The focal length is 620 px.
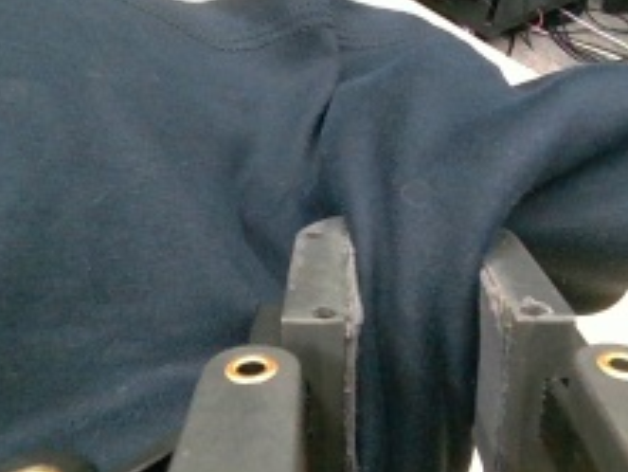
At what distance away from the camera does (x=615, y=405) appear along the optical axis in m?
0.060

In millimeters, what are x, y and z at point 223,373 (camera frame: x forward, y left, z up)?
(69, 10, -15)

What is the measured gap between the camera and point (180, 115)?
123 millimetres

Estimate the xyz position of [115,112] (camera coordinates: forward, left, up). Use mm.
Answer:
(110, 35, 22)

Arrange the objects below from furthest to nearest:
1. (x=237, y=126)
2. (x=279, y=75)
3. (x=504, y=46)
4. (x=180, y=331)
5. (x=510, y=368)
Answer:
1. (x=504, y=46)
2. (x=279, y=75)
3. (x=237, y=126)
4. (x=180, y=331)
5. (x=510, y=368)

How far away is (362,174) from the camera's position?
110mm

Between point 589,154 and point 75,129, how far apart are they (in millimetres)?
82

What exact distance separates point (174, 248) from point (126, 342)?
1.7 centimetres

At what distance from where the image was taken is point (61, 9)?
4.60 inches

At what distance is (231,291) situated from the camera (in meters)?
0.104

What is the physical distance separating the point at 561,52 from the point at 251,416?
1.996 meters

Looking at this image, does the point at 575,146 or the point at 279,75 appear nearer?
the point at 575,146

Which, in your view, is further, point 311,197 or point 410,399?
point 311,197

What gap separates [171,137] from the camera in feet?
0.384

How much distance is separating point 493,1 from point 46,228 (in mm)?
1726

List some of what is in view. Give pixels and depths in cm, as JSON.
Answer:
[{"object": "garment", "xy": [29, 169], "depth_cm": 9.5}]

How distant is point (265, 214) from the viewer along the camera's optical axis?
116 millimetres

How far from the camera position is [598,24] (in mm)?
1988
